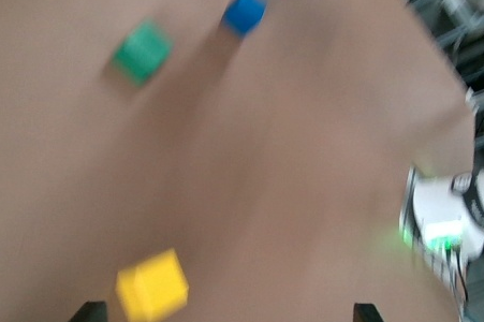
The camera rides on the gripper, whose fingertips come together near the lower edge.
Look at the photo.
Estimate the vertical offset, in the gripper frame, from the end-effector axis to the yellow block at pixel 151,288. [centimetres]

Down 10.2 centimetres

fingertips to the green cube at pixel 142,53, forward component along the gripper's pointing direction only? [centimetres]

Approximately 36.8 centimetres

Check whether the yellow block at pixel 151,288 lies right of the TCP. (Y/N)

N

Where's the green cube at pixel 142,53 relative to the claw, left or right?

Left

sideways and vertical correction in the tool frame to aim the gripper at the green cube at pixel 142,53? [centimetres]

Left 13.6 centimetres, up 15.6 centimetres

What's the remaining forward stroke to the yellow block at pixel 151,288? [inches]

Approximately 10.3 inches

